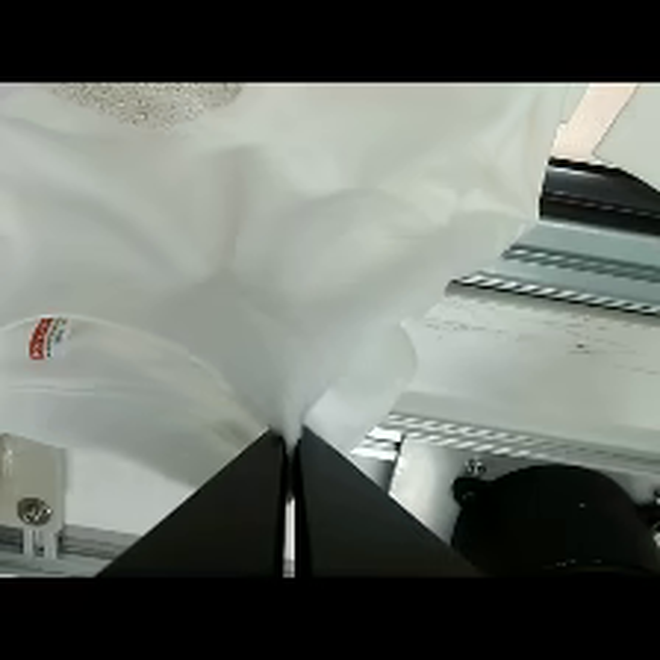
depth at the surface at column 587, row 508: 34.1 centimeters.
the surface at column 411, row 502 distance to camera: 40.0 centimeters.
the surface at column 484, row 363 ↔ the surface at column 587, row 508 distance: 8.8 centimeters.
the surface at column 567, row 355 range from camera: 35.4 centimeters.
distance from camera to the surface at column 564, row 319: 34.6 centimeters.
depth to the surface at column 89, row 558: 44.6 centimeters.
